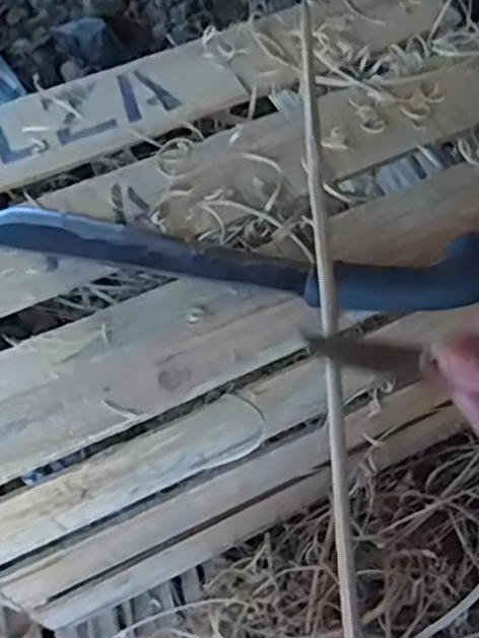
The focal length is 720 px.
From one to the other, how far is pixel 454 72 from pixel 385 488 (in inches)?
16.81

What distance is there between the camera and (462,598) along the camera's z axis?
685 mm

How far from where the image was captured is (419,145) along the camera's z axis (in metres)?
0.586

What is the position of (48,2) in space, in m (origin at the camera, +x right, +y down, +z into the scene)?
(-0.333, -0.555, 1.344)

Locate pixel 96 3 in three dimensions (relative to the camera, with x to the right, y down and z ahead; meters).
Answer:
(-0.246, -0.550, 1.329)

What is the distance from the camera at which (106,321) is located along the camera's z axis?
1.726 feet

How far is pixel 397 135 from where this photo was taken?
1.944 feet

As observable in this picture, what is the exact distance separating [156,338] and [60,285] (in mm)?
85

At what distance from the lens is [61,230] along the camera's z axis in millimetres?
570

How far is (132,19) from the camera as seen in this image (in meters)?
1.324

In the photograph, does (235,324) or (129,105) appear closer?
(235,324)

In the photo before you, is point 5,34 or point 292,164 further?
point 5,34

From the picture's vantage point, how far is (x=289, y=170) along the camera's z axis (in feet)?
1.909

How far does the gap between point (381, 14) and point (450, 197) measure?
8.95 inches

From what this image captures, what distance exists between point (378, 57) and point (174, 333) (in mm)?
314

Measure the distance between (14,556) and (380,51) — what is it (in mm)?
515

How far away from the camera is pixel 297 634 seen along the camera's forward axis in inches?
27.14

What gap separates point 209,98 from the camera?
648mm

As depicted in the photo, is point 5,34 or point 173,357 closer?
point 173,357

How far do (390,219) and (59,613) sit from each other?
0.483 m

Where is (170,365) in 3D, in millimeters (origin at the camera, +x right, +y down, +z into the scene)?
(-47, 33, 504)

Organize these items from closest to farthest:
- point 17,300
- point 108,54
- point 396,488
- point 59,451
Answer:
point 59,451
point 17,300
point 396,488
point 108,54

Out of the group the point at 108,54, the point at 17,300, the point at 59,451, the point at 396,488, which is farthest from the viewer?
the point at 108,54
